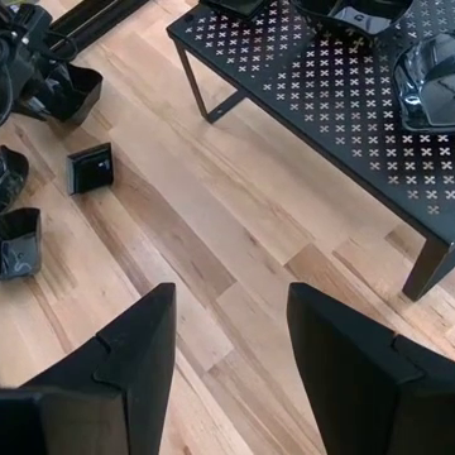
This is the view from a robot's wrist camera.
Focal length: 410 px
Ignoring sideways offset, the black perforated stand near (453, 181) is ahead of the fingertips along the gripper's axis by 16.5 centimeters.
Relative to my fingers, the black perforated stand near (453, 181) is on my right.
